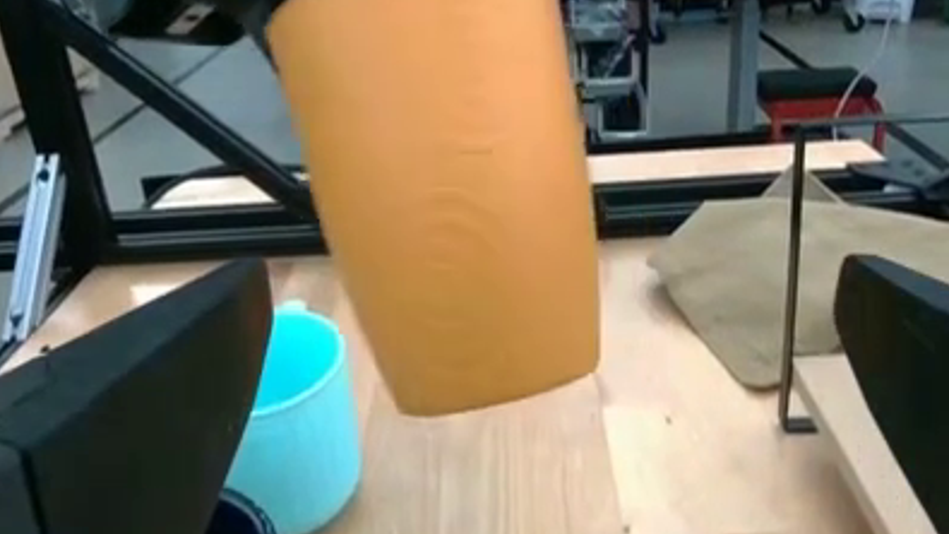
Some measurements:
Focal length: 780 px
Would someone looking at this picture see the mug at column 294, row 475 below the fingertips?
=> Yes.
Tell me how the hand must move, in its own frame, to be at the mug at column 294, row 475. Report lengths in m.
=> Left: 0.097 m; down: 0.214 m; forward: 0.192 m.
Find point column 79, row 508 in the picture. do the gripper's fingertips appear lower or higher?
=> Higher.
